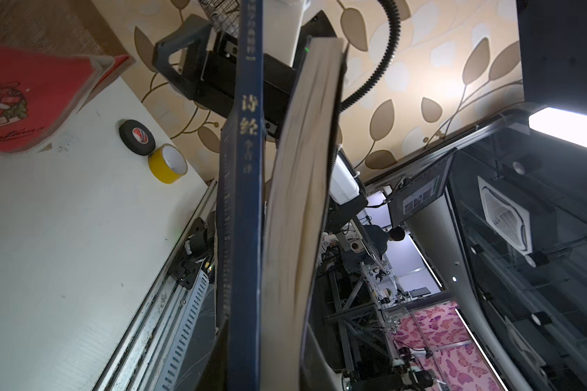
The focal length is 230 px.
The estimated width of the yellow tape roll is 9.0 cm.
